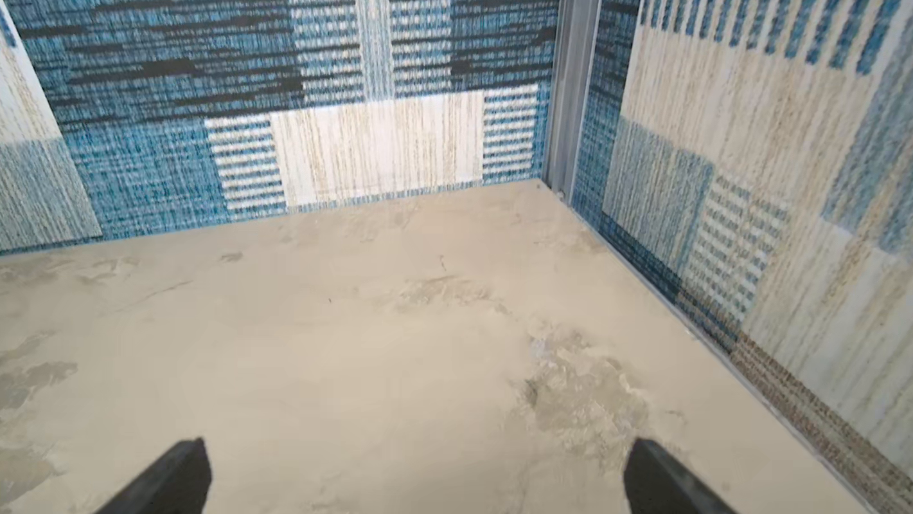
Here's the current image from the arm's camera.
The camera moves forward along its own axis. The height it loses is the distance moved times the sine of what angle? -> 35°.
